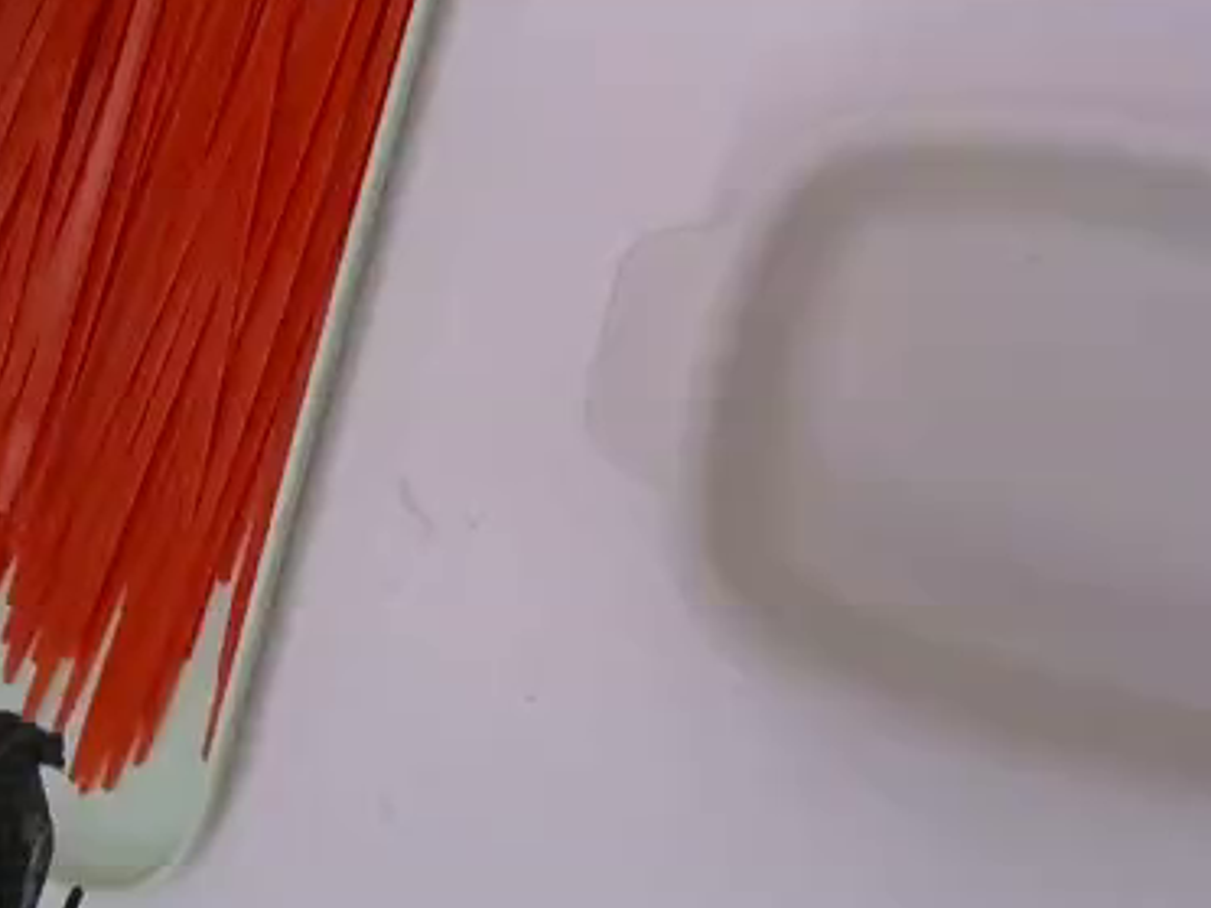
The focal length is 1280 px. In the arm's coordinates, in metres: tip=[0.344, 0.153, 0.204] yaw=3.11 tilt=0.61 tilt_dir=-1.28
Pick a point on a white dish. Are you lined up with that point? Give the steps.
White dish: pixel (730, 388)
Spot straight below the gripper: (865, 557)
Gap right in the image ≈ -0.029 m
Gap up in the image ≈ 0.042 m
Image right, in the arm's axes = (cos(yaw), sin(yaw)) = (cos(3.11), sin(3.11)) = (-1.000, 0.032)
Image up, in the arm's axes = (-sin(yaw), cos(yaw)) = (-0.032, -1.000)
Move = gap right * image right + gap up * image up = -0.029 * (-1.000, 0.032) + 0.042 * (-0.032, -1.000) = (0.028, -0.043) m
Target = tip + move = (0.344, 0.153) + (0.028, -0.043) = (0.372, 0.110) m
Distance to move = sqrt(0.028^2 + (-0.043)^2) = 0.051 m
Lined up (within 0.02 m)? 0.051 >= 0.02, so no
